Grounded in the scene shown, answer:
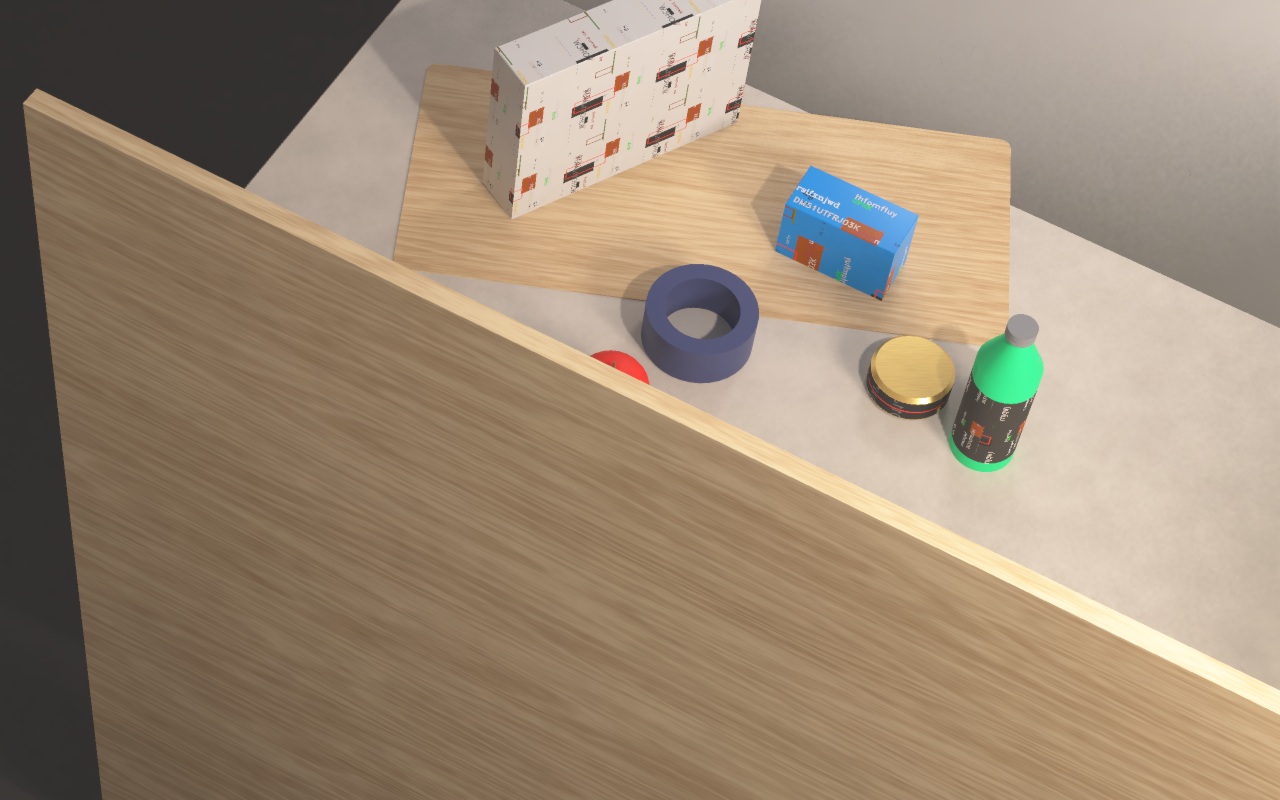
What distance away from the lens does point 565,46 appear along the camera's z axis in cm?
275.8

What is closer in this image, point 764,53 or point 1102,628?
point 1102,628

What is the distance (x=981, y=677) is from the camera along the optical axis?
2291 millimetres

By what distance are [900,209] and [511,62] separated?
0.426m

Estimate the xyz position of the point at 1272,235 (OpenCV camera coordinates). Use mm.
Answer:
(735, -191, 3263)

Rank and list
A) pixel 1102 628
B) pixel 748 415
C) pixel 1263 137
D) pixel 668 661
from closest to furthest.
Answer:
1. pixel 1102 628
2. pixel 668 661
3. pixel 748 415
4. pixel 1263 137

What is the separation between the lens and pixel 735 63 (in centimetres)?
290.8

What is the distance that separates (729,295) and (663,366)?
0.326ft

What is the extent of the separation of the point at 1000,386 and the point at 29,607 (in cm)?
153.1

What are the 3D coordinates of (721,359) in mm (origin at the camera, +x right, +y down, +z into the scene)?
(80, -40, 2764)

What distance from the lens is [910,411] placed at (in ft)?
9.107

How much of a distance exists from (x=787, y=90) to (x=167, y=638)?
1065mm

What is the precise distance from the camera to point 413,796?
9.704 feet

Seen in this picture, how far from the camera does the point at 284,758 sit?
3.043 meters

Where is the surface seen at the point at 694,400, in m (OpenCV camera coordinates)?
(0.054, 0.000, 2.779)

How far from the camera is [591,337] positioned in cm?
281.2

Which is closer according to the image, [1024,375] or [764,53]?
[1024,375]

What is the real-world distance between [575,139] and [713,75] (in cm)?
16.9

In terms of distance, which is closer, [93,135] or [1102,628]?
[1102,628]

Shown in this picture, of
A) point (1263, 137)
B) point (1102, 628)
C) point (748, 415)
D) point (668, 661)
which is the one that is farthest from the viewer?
point (1263, 137)

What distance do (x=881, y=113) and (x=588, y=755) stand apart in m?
1.059

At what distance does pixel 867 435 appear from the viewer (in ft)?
9.107

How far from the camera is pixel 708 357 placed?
2756 mm
